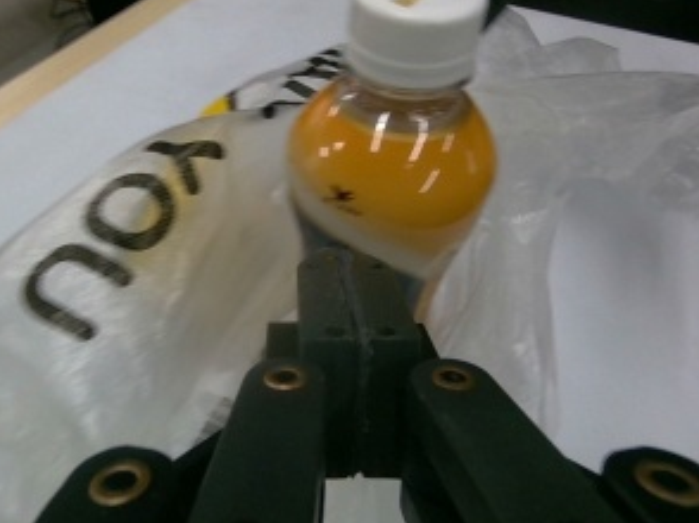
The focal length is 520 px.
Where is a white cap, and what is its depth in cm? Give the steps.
Location: (417, 15)
Edges: (350, 32), (479, 32)
Size in the image = 479 - 350 = 129 px
Real size ≈ 3.0 cm
Distance from the camera = focal length * real size / size in the image = 520 * 3.0 / 129 = 12.1 cm
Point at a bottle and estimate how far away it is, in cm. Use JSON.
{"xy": [388, 148], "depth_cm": 13.3}
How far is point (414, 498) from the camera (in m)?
0.07
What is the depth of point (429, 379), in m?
0.07
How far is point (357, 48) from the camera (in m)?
0.12
